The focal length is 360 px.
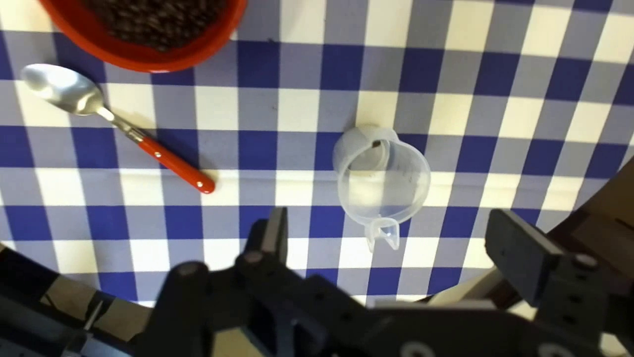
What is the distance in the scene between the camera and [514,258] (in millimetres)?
139

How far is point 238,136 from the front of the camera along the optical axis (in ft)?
1.234

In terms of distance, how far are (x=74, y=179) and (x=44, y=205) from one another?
0.046m

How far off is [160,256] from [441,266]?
1.158ft

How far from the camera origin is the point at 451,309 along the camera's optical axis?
0.321 ft

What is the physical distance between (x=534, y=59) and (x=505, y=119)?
0.067m

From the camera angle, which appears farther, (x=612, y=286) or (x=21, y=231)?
(x=21, y=231)

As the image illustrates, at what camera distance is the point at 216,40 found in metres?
0.289

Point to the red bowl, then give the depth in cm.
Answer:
(158, 61), 29.1 cm

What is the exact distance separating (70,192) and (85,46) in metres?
0.176

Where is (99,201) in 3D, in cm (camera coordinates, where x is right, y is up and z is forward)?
(-23.1, -2.4, 38.7)

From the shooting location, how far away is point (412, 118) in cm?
39.4

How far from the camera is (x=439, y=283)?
49.3cm

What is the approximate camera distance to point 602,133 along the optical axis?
43.2cm

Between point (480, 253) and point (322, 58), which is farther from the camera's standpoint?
point (480, 253)

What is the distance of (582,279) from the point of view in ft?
0.358

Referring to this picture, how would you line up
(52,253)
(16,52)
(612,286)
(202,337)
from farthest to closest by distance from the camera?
(52,253)
(16,52)
(612,286)
(202,337)

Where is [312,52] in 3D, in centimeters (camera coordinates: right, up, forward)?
(-0.4, 12.3, 35.2)
